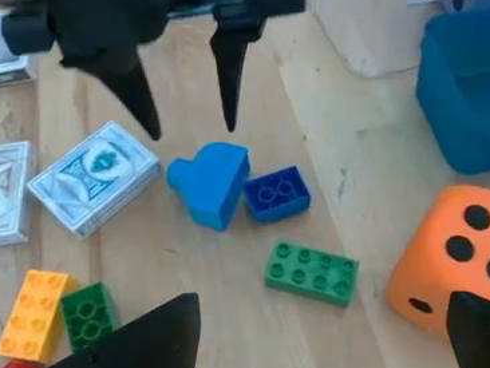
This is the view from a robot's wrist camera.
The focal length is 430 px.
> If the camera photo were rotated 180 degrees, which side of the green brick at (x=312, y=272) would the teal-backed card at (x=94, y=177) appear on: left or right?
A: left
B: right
B
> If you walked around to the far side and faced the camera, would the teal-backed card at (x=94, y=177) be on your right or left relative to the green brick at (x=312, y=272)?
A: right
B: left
A
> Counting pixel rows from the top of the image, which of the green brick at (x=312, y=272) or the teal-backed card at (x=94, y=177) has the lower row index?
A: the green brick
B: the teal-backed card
B
